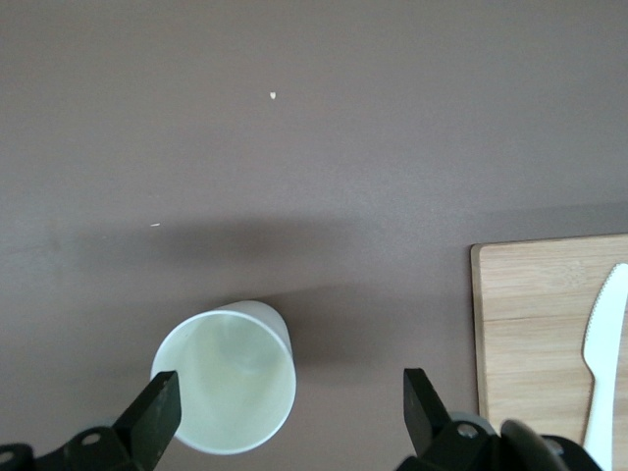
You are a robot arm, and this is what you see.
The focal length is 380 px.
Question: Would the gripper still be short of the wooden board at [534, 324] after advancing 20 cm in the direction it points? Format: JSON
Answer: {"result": false}

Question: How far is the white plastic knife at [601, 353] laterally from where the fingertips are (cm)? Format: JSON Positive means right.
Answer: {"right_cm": 20.7}

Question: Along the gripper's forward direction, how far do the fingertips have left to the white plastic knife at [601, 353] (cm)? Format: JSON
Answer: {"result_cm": 8.9}

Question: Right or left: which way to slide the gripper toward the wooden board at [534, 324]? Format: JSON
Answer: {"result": "right"}

